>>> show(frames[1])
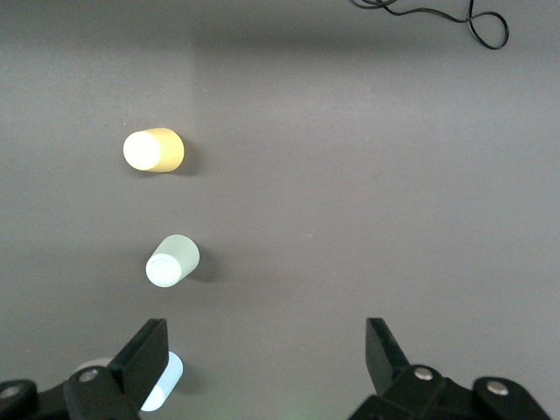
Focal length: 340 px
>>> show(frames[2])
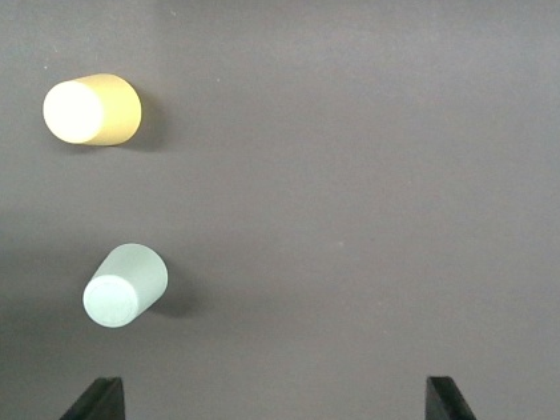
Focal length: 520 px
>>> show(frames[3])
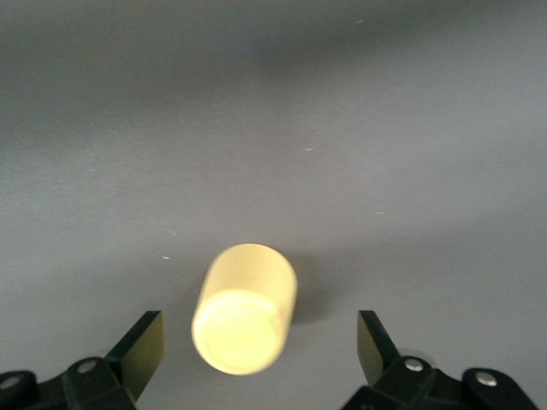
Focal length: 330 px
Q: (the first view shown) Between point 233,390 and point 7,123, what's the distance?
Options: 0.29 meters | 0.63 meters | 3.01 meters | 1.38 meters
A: 0.63 meters
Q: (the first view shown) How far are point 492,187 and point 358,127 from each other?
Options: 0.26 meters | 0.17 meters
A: 0.26 meters
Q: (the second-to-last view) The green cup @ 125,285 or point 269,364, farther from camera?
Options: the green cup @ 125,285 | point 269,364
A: point 269,364
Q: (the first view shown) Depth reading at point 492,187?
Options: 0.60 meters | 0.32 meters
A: 0.60 meters
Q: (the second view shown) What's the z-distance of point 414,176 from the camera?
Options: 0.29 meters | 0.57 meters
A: 0.57 meters
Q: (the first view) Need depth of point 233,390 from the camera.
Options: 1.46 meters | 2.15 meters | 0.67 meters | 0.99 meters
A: 0.67 meters
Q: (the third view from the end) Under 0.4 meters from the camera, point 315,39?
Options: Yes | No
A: No
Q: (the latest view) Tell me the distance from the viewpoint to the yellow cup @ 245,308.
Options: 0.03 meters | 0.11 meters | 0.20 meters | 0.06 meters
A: 0.20 meters
